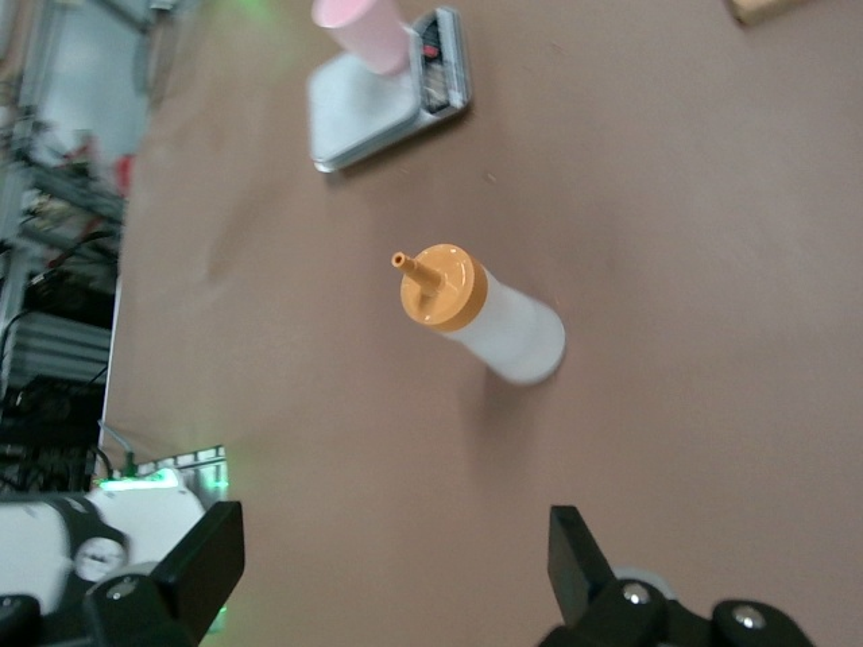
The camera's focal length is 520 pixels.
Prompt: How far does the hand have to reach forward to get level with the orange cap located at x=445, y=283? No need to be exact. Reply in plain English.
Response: Along the gripper's pointing direction, the orange cap located at x=445, y=283 lies ahead of the fingertips by 6 inches.

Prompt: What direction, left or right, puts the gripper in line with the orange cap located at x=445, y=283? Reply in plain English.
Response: With the gripper as reference, the orange cap located at x=445, y=283 sits to the right.

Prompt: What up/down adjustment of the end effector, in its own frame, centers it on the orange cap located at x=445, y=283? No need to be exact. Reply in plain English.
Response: Seen from the wrist camera, the orange cap located at x=445, y=283 sits off the gripper axis vertically, at 3 inches up.

